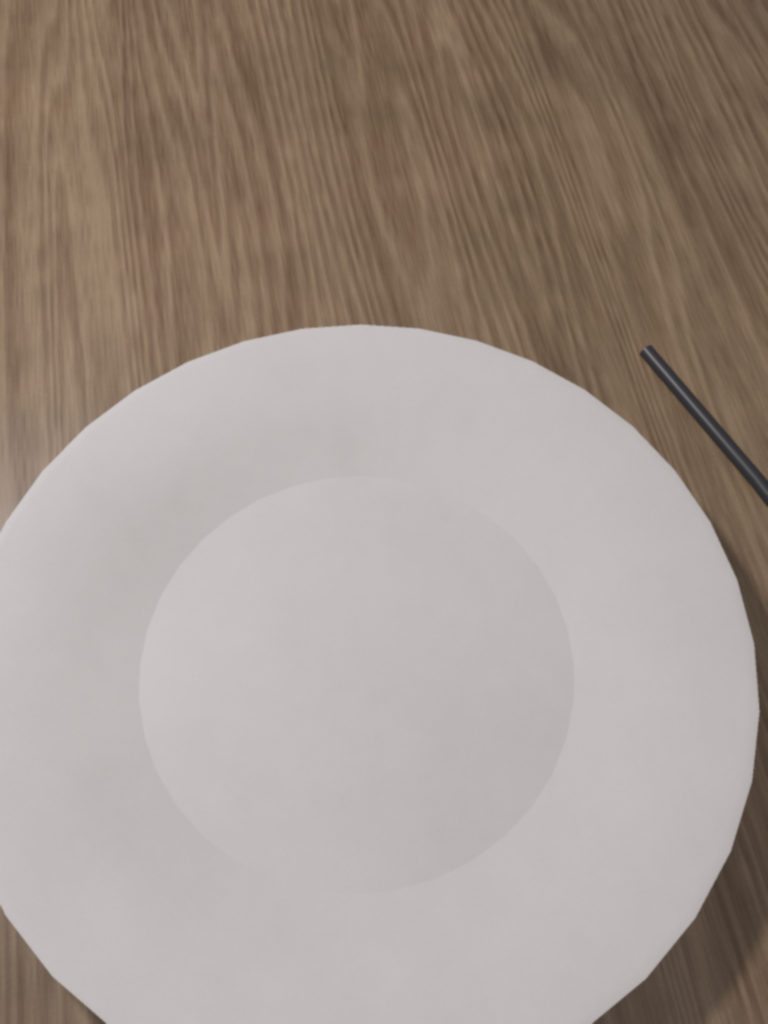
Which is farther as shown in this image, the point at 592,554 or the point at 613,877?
the point at 592,554

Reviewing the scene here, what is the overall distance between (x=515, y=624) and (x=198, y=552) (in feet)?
0.36

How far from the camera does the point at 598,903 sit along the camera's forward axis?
0.28 metres

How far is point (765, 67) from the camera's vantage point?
46.2cm

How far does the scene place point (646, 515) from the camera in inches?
13.28

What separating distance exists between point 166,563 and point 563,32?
313 mm

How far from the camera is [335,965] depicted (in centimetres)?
28.2

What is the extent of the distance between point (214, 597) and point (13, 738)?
0.247 ft

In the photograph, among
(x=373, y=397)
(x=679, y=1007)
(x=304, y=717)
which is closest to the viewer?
(x=679, y=1007)

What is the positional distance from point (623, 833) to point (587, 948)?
3.4cm

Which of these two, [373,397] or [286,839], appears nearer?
[286,839]

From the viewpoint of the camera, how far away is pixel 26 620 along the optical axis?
32.3 centimetres

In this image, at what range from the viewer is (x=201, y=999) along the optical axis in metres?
0.27

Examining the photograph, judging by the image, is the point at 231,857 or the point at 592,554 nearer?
the point at 231,857

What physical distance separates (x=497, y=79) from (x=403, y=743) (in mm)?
305

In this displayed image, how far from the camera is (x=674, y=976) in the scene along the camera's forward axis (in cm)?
29.0

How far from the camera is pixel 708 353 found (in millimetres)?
390

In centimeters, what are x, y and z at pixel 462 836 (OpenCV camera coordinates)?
(2.3, 9.6, 30.4)

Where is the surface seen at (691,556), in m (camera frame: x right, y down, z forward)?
(0.098, 0.014, 0.328)

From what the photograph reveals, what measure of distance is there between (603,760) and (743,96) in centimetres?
31.0

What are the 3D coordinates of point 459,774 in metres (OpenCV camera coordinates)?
(0.023, 0.080, 0.313)

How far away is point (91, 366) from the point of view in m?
0.39

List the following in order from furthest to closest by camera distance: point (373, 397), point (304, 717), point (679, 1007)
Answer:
point (373, 397)
point (304, 717)
point (679, 1007)
